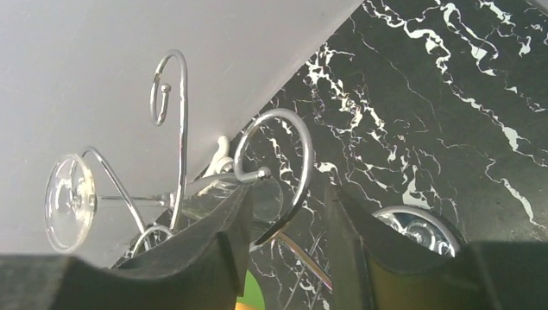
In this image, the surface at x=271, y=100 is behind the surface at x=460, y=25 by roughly 8.0 in.
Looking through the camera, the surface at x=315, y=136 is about 22.3 in away.
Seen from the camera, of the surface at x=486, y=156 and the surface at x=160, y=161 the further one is the surface at x=160, y=161.
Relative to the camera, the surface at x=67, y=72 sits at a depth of 19.5 in.
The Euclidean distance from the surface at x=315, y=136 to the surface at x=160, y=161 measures 11.7 in.
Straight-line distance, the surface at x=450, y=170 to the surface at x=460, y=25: 7.2 in.
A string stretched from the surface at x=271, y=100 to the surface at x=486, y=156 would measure 14.1 in.
